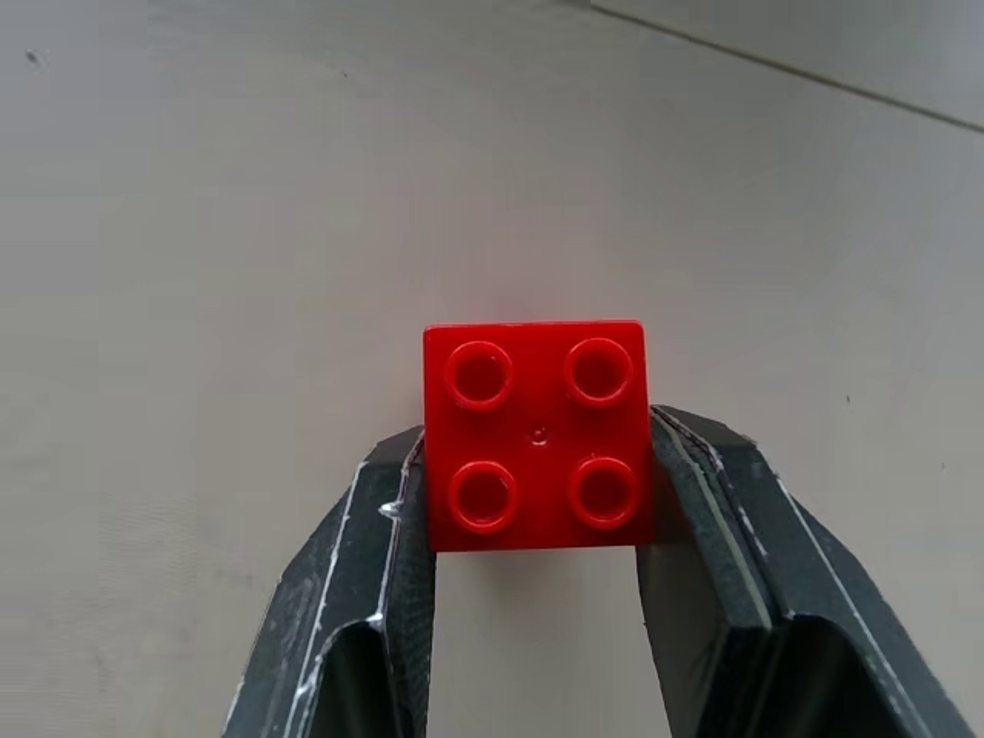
Q: How wide is the red cube where the fingers would close on it?
A: About 3.1 centimetres.
